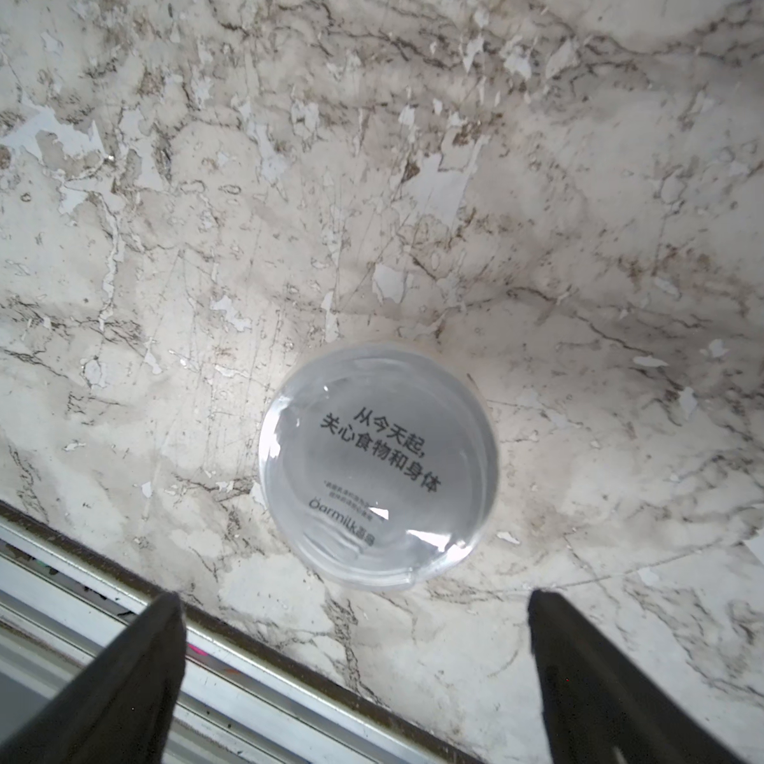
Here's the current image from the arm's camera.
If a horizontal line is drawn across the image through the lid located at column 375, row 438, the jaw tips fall below it.
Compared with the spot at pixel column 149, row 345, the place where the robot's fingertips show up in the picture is lower.
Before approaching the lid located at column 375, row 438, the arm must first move 0.3 inches to the right and 0.7 inches up.
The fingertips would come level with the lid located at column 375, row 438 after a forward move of 1.6 inches.
